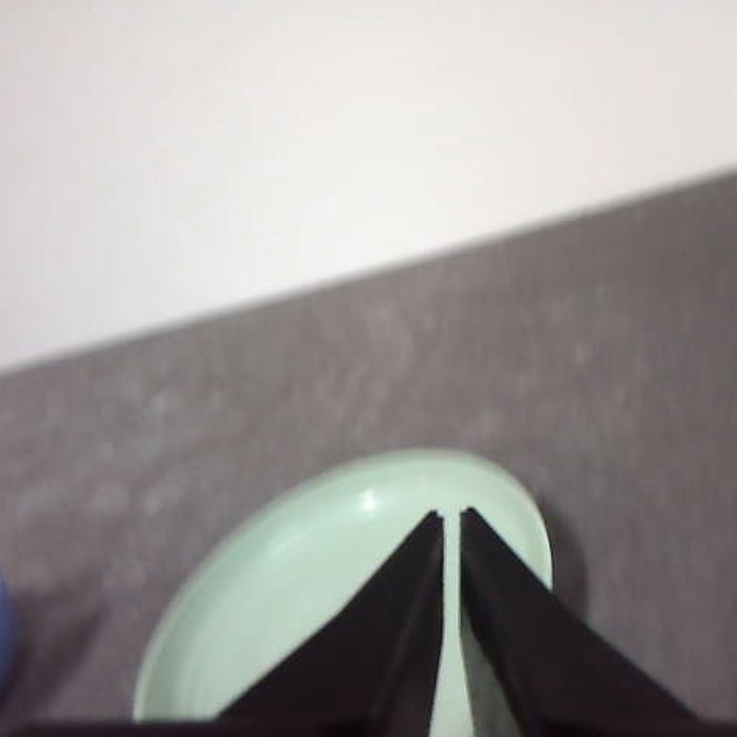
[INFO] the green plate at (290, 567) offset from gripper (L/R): left 0.09 metres
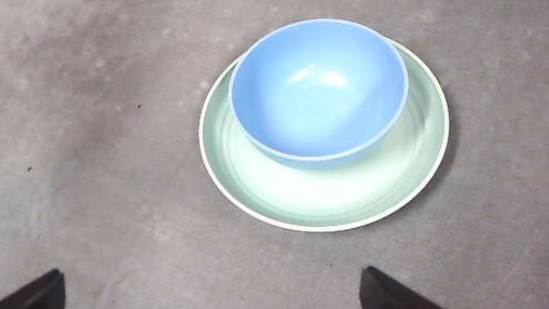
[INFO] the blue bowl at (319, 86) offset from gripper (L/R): right 0.10 metres
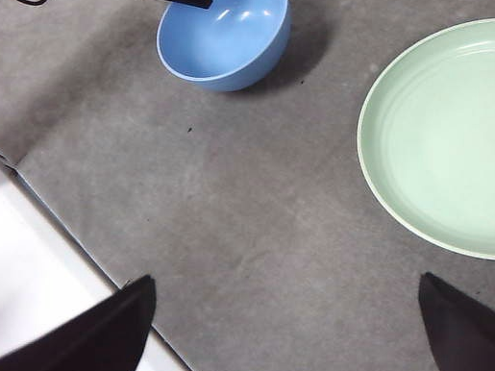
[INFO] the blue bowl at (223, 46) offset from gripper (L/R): left 0.07 metres
